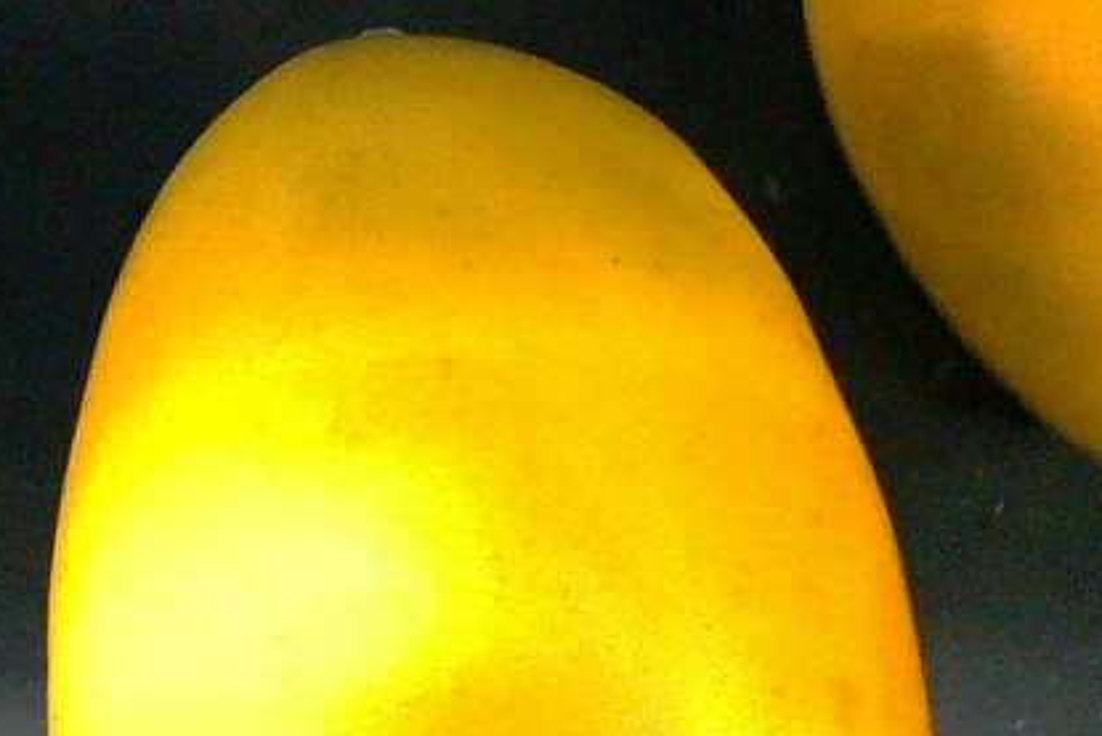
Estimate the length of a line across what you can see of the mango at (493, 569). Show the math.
Real span: about 5.6 cm
Edge pixels: (51, 569), (901, 569)
Span in the image = 901 - 51 = 850 px
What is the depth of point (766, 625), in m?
0.063
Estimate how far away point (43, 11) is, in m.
0.199
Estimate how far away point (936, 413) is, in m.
0.171
